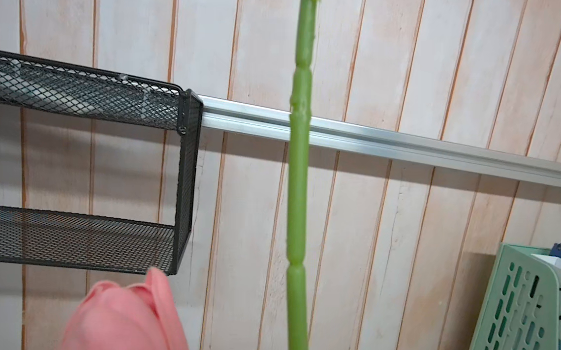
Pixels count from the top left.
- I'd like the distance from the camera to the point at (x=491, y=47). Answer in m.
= 0.422
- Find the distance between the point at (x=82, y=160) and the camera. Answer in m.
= 0.379
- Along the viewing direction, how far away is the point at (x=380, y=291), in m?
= 0.455
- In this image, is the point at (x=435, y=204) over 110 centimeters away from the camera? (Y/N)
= N
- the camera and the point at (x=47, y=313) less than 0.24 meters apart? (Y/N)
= N
